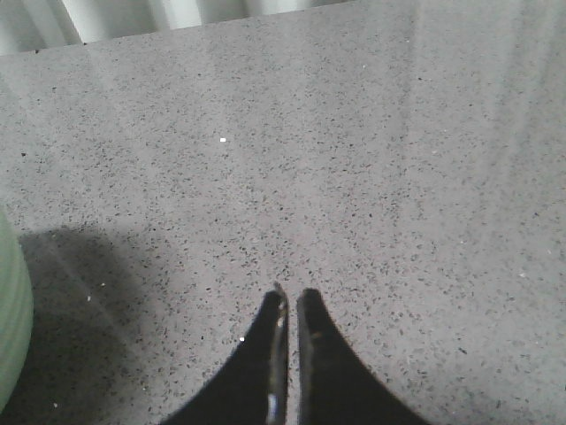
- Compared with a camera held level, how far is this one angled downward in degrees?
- 46°
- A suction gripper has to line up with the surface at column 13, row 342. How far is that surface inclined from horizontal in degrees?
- 73°
